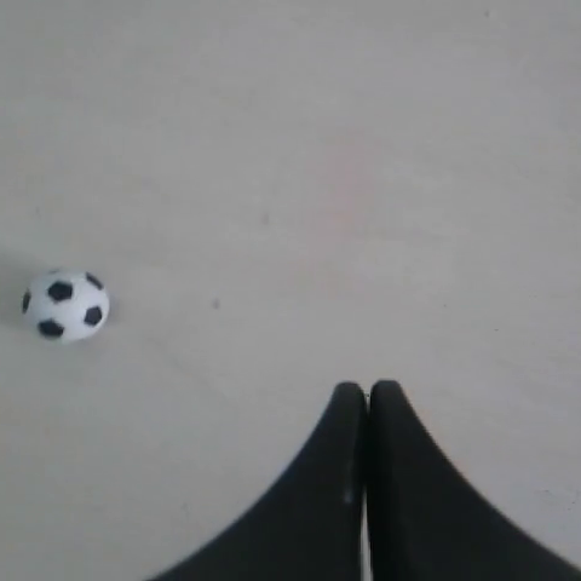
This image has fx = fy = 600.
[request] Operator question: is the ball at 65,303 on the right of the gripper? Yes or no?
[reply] no
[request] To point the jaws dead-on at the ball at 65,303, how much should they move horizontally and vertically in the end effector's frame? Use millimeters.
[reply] left by 131 / down by 35
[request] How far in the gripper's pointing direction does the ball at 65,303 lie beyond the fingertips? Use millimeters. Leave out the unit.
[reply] 140
